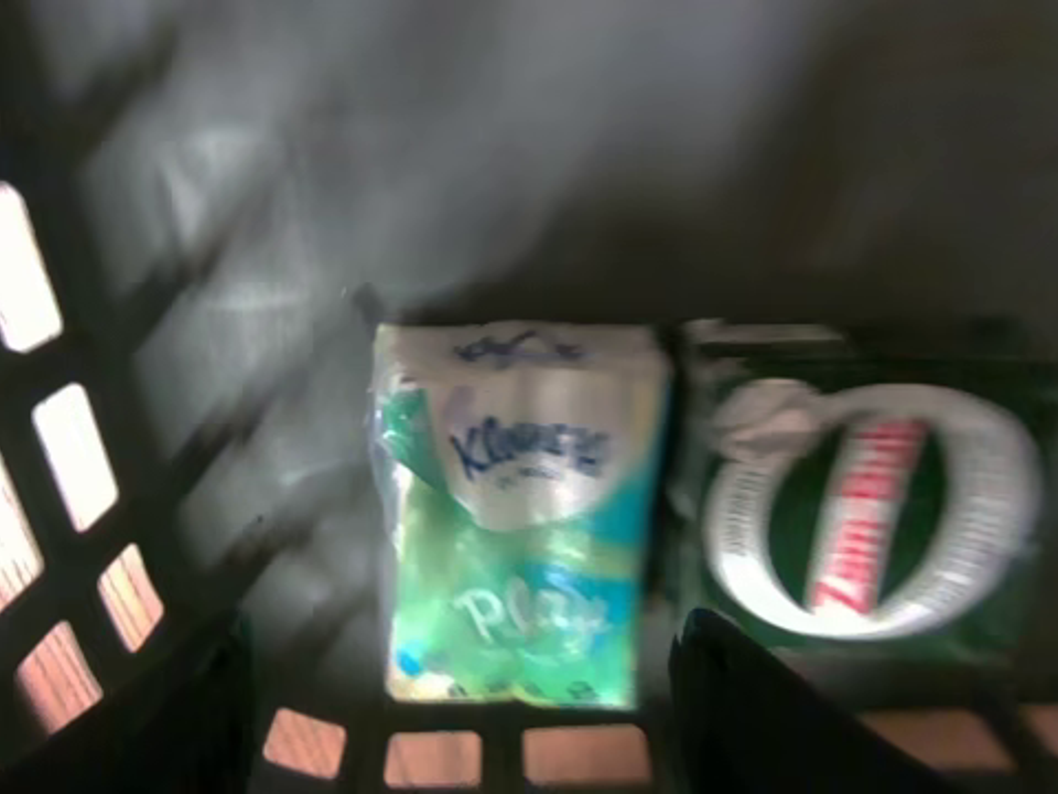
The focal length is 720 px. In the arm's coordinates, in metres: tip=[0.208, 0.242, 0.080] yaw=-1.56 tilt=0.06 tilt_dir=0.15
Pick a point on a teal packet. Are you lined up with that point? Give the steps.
Teal packet: pixel (521, 404)
Going straight down, the gripper lands at: (455, 516)
Offset right in the image ≈ 0.011 m
Offset up in the image ≈ 0.020 m
Image right, in the arm's axes = (cos(yaw), sin(yaw)) = (cos(-1.56), sin(-1.56)) = (0.011, -1.000)
Image up, in the arm's axes = (-sin(yaw), cos(yaw)) = (1.000, 0.011)
Move = offset right × image right + offset up × image up = 0.011 × (0.011, -1.000) + 0.020 × (1.000, 0.011) = (0.020, -0.011) m
Goal = tip + move = (0.208, 0.242) + (0.020, -0.011) = (0.228, 0.231) m
Length of the move = √(0.020² + (-0.011)²) = 0.023 m
Lined up (within 0.02 m)? 0.023 ≥ 0.02, so no
